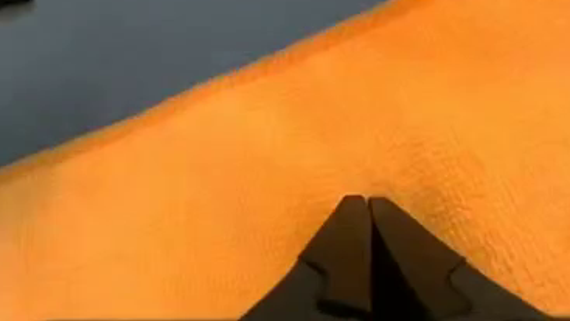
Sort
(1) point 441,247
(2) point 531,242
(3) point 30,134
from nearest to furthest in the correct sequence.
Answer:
1. (1) point 441,247
2. (2) point 531,242
3. (3) point 30,134

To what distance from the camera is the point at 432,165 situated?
12.3cm

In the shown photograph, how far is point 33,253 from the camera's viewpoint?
0.487ft

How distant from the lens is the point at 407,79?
135 mm

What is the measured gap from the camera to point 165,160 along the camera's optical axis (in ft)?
0.488

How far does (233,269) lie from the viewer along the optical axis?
12.9 centimetres

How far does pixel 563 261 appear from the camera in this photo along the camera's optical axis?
0.108 m

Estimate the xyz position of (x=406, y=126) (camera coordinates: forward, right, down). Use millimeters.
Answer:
(129, 32, -9)

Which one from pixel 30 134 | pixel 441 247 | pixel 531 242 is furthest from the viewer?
pixel 30 134

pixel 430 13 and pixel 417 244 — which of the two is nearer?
pixel 417 244

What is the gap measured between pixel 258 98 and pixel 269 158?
20 mm

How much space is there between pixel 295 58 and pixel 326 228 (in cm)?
7.4

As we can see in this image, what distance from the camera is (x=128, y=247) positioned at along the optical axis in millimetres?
141

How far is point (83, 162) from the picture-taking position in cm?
15.7

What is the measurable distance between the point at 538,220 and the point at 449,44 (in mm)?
53

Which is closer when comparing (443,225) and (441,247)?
(441,247)

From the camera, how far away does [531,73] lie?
12.7 cm

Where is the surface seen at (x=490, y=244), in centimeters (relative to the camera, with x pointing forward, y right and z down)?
(11.3, 4.7, 1.9)

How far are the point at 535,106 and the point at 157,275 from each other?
0.350 feet

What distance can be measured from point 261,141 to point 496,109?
0.063 metres

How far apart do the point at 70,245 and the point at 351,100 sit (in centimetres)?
9.0

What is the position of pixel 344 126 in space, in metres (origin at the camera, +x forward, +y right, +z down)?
(0.135, 0.016, -0.009)
